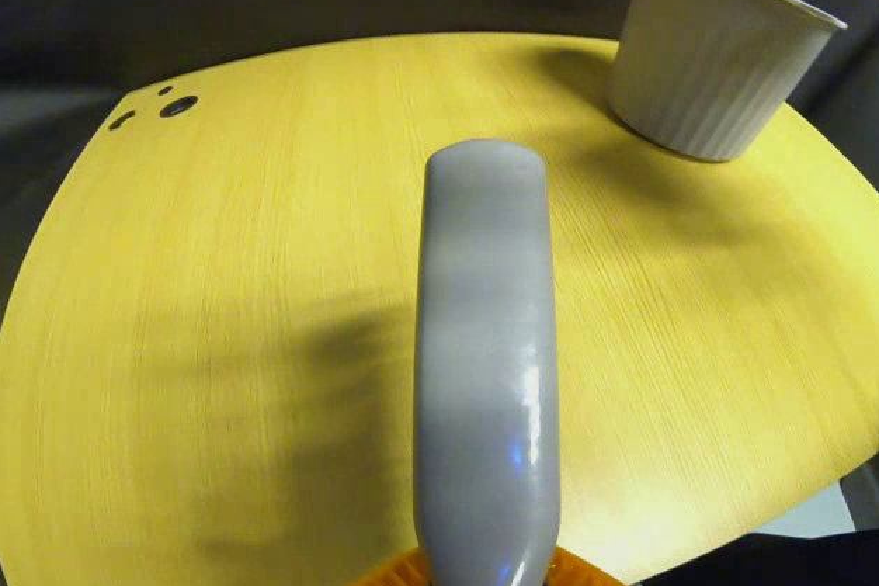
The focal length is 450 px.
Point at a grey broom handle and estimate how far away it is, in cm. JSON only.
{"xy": [487, 389], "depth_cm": 10.7}
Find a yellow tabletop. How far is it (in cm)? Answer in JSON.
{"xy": [212, 361], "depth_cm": 25.6}
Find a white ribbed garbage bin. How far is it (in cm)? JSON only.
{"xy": [711, 59], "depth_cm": 27.9}
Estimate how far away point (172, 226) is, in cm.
30.0
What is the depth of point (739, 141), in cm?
36.0
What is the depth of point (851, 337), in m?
0.314
